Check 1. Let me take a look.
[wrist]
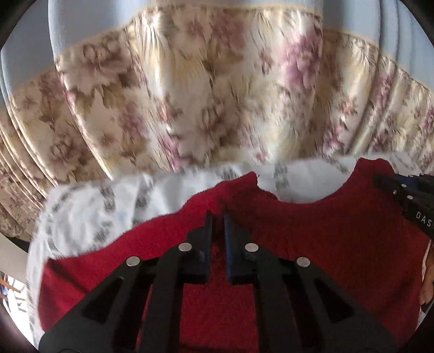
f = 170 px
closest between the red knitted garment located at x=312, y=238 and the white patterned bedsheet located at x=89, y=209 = The red knitted garment
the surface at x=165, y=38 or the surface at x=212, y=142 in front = The surface at x=165, y=38
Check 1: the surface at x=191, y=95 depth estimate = 26.3cm
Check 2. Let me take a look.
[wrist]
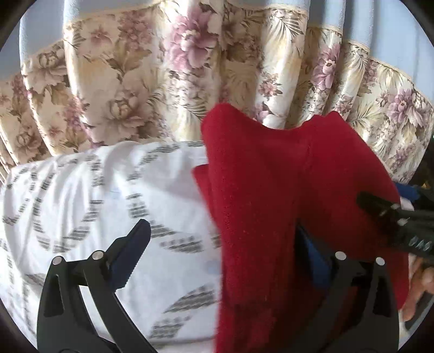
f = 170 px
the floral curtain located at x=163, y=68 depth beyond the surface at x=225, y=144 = 15.2cm
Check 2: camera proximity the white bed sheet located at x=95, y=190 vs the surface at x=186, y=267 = The surface at x=186, y=267
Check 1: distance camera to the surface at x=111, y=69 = 26.0cm
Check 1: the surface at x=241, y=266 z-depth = 6.7cm
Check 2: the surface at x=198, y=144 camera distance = 24.9cm
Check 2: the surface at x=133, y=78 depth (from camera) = 29.7cm
